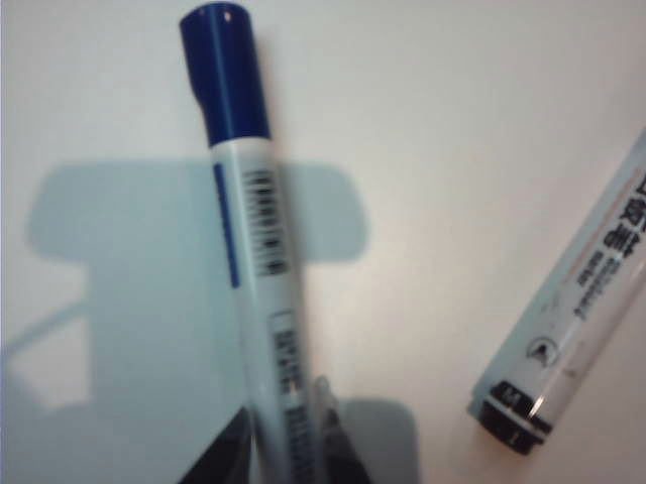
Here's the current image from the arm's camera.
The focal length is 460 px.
distance from the surface at (276, 417) to the surface at (30, 20) ... 115 mm
the surface at (162, 73) camera distance ... 116 mm
distance camera to the surface at (276, 417) ... 102 mm
